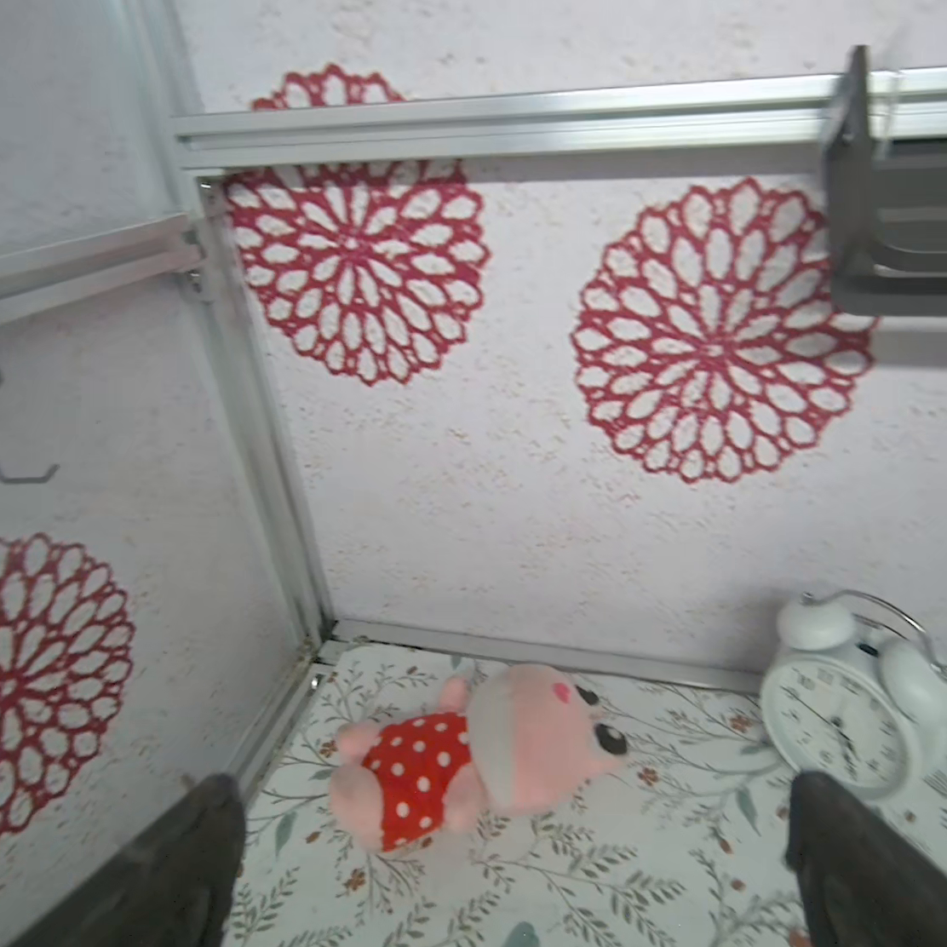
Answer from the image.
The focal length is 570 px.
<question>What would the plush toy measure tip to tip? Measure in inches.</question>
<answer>I'd guess 7.2 inches.</answer>
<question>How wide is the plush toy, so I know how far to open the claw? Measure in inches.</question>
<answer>Approximately 4.1 inches.</answer>
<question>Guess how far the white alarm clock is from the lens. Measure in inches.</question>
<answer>Roughly 15.0 inches.</answer>
